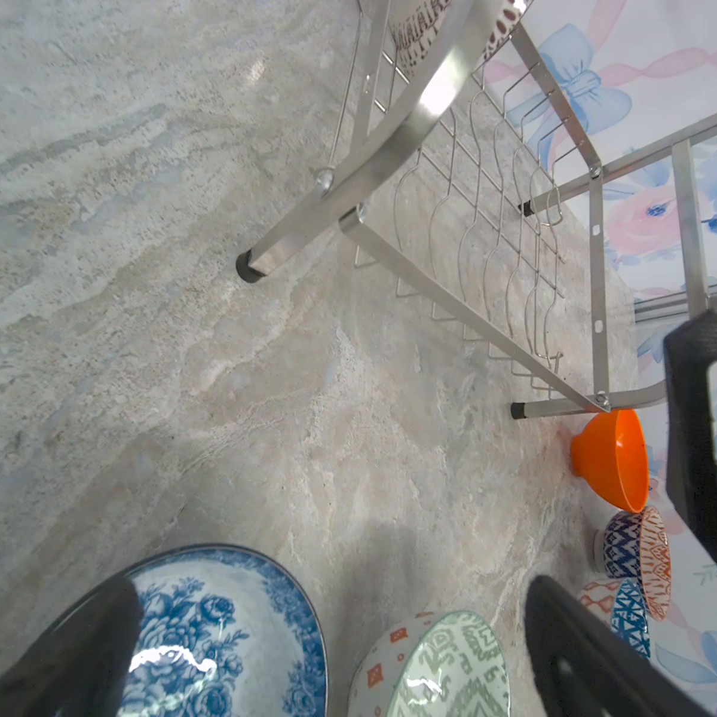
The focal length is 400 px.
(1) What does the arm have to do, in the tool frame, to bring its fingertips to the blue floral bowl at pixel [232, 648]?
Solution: left: 46 millimetres / down: 103 millimetres / forward: 47 millimetres
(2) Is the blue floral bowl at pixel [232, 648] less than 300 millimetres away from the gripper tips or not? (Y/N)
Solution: Y
